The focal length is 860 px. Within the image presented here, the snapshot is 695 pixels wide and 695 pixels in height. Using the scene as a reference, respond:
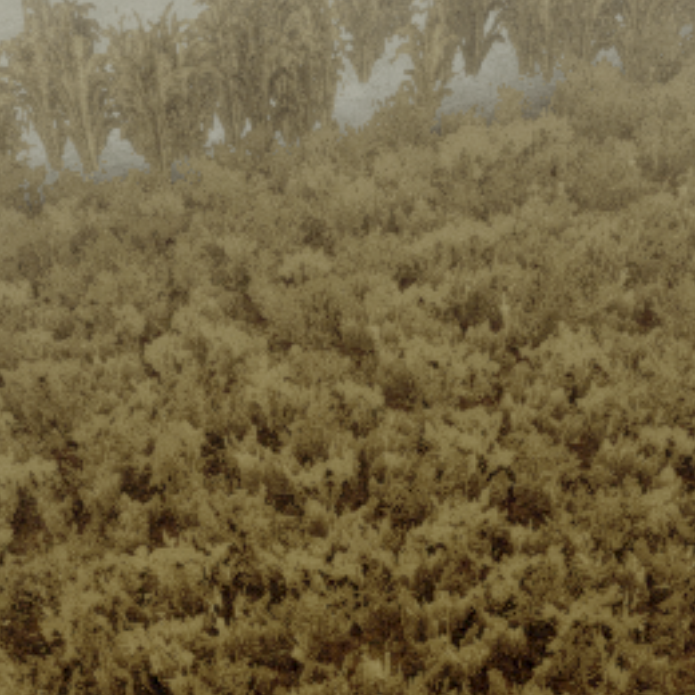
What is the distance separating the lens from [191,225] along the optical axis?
942 centimetres

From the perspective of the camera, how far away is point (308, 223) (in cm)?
970

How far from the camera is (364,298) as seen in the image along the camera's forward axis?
325 inches

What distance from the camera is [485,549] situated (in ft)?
19.3

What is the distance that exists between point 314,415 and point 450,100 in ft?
24.7

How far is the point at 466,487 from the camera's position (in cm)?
602

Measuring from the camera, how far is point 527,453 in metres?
6.29

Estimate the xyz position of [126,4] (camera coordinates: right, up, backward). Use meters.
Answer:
(-4.85, 7.28, -18.83)

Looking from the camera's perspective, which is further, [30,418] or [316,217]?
[316,217]

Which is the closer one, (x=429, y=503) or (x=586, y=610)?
(x=586, y=610)

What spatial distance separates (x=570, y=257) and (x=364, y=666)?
15.6ft

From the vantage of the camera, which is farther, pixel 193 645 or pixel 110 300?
pixel 110 300

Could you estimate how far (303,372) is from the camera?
718 cm

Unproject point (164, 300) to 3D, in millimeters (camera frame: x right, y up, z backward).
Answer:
(-1870, 438, -8502)

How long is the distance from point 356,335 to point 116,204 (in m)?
3.57

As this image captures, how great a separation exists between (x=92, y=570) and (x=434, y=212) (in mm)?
5521

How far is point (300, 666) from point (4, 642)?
6.74ft

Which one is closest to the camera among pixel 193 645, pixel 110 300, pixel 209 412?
pixel 193 645

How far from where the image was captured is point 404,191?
9714mm

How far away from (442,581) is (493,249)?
4.37m

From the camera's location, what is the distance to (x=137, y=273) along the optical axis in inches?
321

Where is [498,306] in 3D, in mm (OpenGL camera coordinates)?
(1259, 314, -7734)

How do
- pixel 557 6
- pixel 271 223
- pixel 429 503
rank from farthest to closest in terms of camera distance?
pixel 557 6
pixel 271 223
pixel 429 503
